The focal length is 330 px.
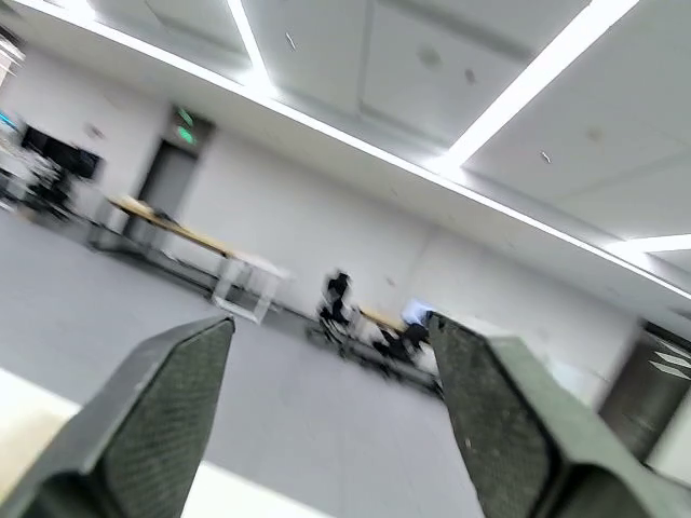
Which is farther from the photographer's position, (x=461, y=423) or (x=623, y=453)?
(x=461, y=423)

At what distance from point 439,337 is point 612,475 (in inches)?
1.92

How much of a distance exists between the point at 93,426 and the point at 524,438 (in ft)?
0.240

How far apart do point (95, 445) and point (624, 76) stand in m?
2.685

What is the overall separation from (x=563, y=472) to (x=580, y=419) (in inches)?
0.49

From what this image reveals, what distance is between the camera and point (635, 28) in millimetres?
1561

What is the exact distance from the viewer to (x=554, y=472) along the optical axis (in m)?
0.051

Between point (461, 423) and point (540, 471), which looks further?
point (461, 423)

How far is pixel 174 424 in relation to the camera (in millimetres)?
68

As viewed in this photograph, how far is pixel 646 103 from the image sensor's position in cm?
190.3

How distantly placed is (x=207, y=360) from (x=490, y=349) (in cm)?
6.7

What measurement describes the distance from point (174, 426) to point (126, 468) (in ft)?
0.046

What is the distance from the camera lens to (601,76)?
6.154 ft

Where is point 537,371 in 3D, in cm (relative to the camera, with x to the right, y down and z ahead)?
(4.0, 1.8, 6.7)

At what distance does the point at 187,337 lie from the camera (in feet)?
0.242

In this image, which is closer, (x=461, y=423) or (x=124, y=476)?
(x=124, y=476)

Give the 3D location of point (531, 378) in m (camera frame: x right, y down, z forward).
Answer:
(0.038, 0.018, 0.065)

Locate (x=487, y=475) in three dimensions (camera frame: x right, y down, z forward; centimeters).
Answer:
(3.1, 4.0, 6.9)

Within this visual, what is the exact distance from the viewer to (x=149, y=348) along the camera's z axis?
0.071 m

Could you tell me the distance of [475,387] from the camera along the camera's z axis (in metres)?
0.074

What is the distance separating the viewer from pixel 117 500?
52 millimetres
